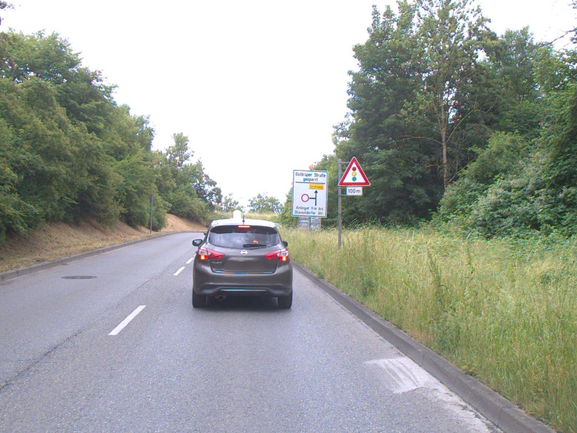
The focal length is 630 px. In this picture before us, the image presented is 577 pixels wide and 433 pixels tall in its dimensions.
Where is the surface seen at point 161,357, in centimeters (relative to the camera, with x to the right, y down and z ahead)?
(-143, 150, 709)

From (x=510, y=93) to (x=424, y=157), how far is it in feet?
35.0

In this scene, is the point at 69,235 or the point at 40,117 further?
the point at 69,235

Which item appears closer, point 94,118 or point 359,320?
point 359,320

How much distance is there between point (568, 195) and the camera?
18919 mm

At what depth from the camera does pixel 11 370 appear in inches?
254

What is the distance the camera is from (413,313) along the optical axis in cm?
839

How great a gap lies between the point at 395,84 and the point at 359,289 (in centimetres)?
2648

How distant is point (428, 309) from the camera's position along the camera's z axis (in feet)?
25.9

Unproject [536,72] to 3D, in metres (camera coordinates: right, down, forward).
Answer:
(8.31, -4.61, 21.34)

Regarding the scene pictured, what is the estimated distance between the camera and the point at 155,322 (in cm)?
949

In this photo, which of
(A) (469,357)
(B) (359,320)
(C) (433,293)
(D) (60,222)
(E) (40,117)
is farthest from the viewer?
(D) (60,222)

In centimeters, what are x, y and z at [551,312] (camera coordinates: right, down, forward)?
(211, 73, 509)

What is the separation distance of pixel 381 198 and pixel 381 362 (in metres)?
28.9

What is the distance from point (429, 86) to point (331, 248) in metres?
19.5

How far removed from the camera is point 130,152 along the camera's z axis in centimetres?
4315

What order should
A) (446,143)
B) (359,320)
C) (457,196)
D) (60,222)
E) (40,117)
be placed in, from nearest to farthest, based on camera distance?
(359,320) < (40,117) < (457,196) < (60,222) < (446,143)

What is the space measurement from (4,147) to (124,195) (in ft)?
68.4

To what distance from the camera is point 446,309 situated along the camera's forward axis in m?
7.31

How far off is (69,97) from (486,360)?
2742 centimetres

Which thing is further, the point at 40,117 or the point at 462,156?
the point at 462,156

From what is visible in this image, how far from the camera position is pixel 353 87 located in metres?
38.1

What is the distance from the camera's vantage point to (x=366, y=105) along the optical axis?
123 feet
